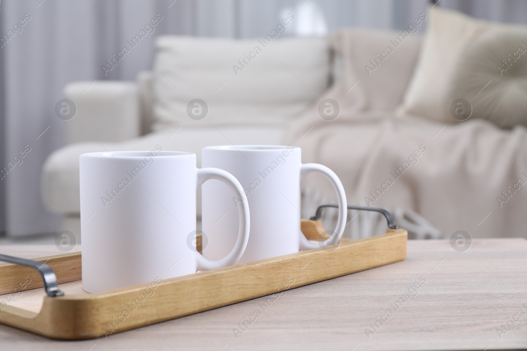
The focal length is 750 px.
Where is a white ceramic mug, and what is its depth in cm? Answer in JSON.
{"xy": [146, 218], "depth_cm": 51.6}
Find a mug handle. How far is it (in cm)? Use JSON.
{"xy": [241, 214], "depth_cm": 54.1}
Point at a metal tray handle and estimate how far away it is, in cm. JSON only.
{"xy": [359, 208], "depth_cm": 67.7}
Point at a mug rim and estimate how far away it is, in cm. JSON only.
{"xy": [136, 154], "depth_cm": 55.7}
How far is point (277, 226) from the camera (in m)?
0.581
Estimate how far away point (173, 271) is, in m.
0.526
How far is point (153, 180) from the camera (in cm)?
51.6
